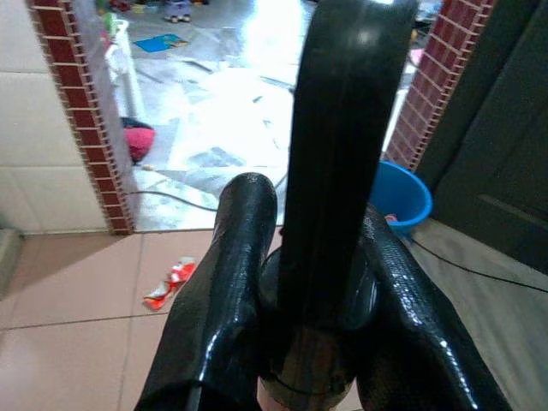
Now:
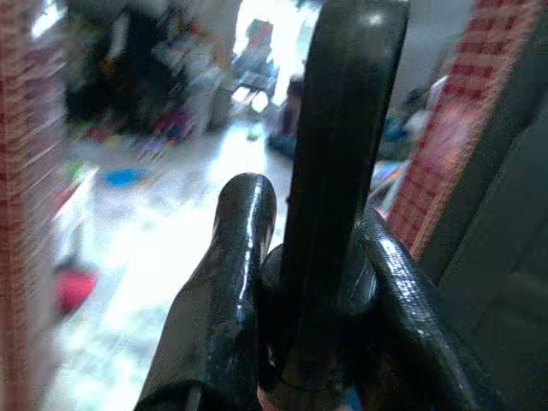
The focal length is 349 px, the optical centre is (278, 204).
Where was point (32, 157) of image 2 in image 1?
out of view
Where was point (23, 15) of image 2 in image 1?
out of view
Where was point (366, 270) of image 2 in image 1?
on the gripper
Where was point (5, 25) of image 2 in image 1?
out of view
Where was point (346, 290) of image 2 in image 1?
on the gripper
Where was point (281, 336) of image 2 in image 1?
on the gripper
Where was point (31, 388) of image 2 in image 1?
[124, 210]
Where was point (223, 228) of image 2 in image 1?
on the gripper
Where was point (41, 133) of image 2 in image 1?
out of view
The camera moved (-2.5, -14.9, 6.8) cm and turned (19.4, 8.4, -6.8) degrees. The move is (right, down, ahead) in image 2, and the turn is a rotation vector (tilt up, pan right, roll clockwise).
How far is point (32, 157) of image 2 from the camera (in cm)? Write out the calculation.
Same point in image 1: out of view, so can't triangulate
Depth by eye ≈ 52.6 cm
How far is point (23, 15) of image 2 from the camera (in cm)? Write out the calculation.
Same point in image 1: out of view, so can't triangulate
Depth by eye ≈ 43.8 cm
